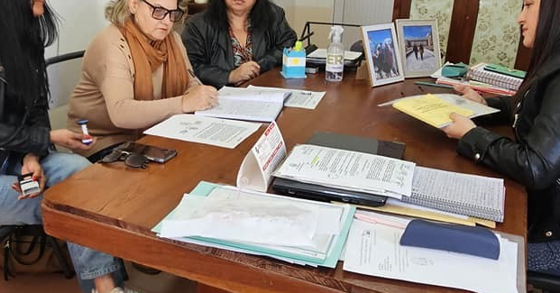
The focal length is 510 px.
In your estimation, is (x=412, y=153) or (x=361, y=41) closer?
(x=412, y=153)

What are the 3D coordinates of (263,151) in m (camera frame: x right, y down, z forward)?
(-0.03, 0.01, 1.06)

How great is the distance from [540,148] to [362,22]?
3576mm

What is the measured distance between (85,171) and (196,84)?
874mm

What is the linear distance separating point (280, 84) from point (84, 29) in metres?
0.98

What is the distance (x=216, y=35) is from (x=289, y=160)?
130cm

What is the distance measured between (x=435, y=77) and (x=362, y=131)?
0.80m

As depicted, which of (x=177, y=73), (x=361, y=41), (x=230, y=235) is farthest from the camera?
(x=361, y=41)

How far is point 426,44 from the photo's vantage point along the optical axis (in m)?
2.14

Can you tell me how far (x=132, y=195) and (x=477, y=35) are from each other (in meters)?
2.58

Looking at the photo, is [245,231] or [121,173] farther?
[121,173]

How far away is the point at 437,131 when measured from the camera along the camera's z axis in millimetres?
1451

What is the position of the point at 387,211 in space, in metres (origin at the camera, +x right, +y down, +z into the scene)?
(0.21, 0.13, 0.98)

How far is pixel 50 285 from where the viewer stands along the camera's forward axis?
1824 millimetres

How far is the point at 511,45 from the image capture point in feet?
9.72

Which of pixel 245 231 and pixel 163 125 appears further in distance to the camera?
pixel 163 125

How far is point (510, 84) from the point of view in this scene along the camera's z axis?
1935 millimetres

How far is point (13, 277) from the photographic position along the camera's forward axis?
186cm

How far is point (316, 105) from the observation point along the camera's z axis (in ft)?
5.48

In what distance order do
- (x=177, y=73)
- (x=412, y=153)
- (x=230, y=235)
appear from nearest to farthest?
1. (x=230, y=235)
2. (x=412, y=153)
3. (x=177, y=73)

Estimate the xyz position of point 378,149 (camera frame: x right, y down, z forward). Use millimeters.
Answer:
(242, 7, 1253)

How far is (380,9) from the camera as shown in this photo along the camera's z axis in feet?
14.4

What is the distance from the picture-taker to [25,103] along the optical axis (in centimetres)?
151
